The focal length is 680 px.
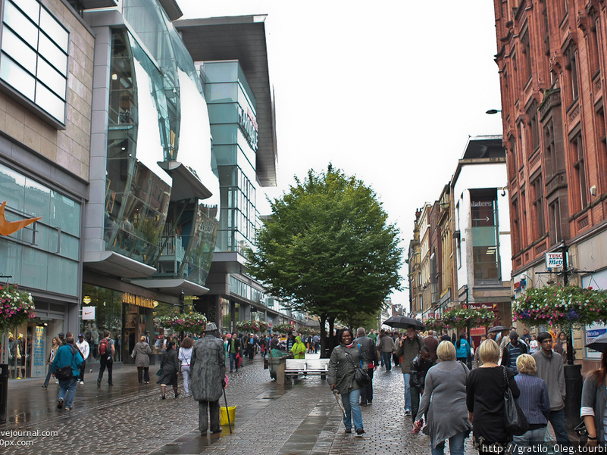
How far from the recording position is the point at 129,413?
14766 mm

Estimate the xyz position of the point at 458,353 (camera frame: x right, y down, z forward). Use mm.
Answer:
(5085, 4163, 22450)

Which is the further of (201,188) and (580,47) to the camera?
(201,188)

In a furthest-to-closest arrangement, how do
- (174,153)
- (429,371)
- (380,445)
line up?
(174,153)
(380,445)
(429,371)

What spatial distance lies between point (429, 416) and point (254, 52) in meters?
57.0

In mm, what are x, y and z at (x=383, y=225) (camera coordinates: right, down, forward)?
(4219, -120, 36162)

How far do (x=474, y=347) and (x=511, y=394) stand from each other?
3859cm

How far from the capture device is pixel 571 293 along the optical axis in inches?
565

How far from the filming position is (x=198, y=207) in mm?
45474

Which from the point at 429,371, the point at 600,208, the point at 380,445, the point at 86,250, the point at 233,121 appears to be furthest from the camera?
the point at 233,121

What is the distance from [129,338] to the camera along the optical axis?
39.6m

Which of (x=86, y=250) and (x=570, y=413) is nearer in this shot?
(x=570, y=413)

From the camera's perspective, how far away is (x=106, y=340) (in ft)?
77.7

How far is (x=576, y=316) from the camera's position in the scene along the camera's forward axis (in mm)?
14102

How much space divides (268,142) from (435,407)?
233ft

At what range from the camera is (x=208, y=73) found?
57809 millimetres

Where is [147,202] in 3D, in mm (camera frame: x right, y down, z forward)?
(-7887, -1263, 34341)

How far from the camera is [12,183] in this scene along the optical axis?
23.8 metres

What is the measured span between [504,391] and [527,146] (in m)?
28.5

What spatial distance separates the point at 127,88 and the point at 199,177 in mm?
10856

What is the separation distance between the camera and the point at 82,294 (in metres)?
32.2

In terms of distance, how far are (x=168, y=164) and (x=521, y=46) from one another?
763 inches

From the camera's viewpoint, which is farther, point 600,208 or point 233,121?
point 233,121
